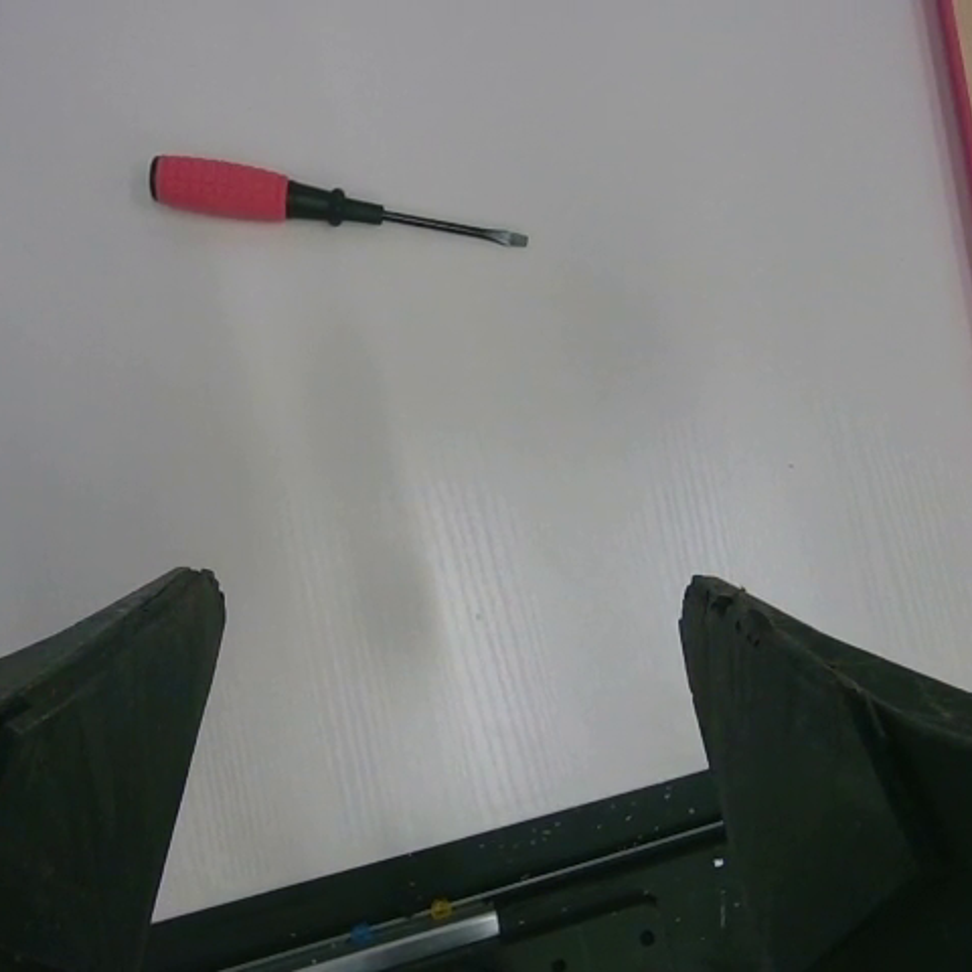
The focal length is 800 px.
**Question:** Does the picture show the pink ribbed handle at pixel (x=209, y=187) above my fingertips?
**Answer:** Yes

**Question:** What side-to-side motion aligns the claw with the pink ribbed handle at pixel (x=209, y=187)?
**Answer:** Left: 10.0 cm

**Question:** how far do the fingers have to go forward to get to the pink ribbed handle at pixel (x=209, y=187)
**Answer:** About 22.2 cm

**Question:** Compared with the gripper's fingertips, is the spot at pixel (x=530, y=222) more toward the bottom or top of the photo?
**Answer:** Top

